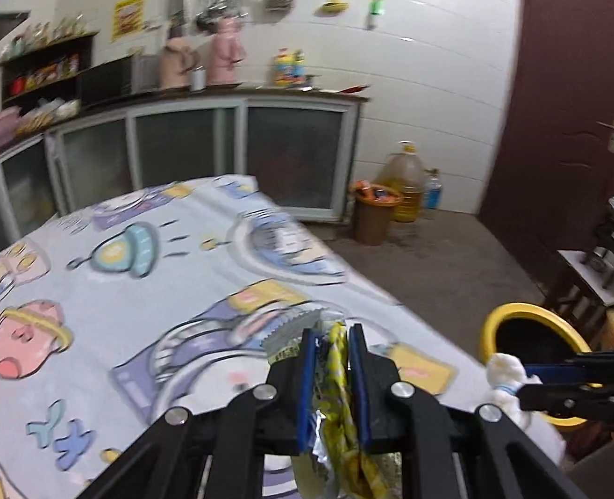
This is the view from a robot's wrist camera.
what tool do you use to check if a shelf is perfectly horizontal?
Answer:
a spirit level
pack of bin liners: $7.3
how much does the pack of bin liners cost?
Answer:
the bin liners cost $7.3.
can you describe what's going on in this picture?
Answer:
a black gripper is holding a crumpled wrapper over a table in what looks like a kitchen. another gripper on the right has something white and crumpled near an open bin. behind the table there's a curved counter with cabinets and lots of kitchen stuff on top.
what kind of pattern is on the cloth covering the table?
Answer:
colorful cartoon drawings
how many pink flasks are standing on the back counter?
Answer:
there are two of them.
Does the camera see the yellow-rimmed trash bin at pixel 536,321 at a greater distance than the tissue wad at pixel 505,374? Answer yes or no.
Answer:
yes
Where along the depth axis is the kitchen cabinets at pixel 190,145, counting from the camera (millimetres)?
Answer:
Close to 1203mm.
